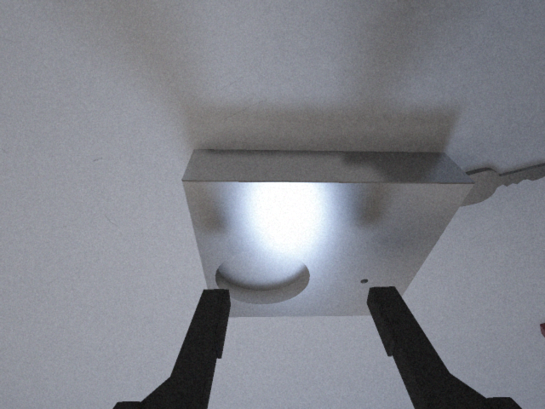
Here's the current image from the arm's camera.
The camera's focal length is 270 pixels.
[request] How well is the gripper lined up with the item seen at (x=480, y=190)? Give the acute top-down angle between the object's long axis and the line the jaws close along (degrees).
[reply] 17
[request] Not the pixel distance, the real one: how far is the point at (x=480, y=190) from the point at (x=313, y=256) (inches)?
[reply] 3.7
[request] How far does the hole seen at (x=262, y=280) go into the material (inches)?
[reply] 0.4
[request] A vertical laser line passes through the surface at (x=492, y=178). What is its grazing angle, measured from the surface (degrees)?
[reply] 90
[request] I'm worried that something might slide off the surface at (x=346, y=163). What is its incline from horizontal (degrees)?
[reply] 90
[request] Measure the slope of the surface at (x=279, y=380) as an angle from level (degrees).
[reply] 0
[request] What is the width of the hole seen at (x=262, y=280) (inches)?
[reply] 2.1
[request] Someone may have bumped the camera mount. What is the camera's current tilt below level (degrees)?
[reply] 49
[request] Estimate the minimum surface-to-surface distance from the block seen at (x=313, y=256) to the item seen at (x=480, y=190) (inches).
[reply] 0.5
